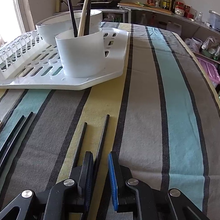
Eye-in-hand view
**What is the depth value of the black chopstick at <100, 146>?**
The camera is separated from the black chopstick at <100, 146> by 13.3 cm.

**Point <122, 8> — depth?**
Point <122, 8> sits 89.7 cm from the camera.

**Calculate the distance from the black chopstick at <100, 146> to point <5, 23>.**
Straight-line distance, the black chopstick at <100, 146> to point <5, 23>: 315.4 cm.

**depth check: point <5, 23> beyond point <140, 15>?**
Yep.

